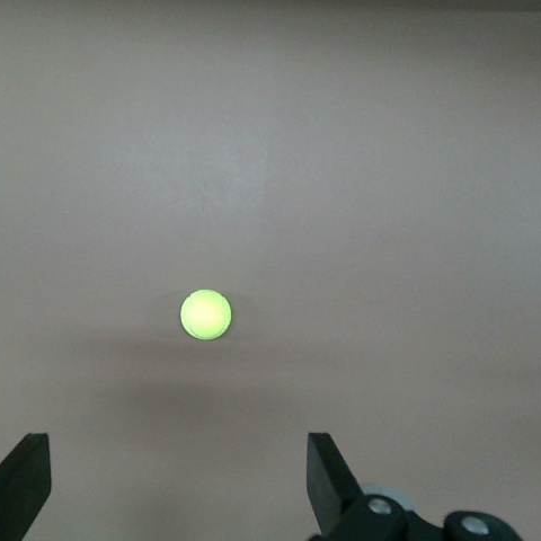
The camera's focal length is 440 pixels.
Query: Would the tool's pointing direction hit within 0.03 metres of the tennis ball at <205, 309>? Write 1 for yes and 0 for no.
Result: 1
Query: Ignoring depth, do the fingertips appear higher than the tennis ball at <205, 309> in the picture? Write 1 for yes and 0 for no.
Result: 0.
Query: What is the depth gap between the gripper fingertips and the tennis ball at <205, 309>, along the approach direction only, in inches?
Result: 15.5 inches.
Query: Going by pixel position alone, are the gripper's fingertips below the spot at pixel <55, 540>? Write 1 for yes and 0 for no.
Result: 0.
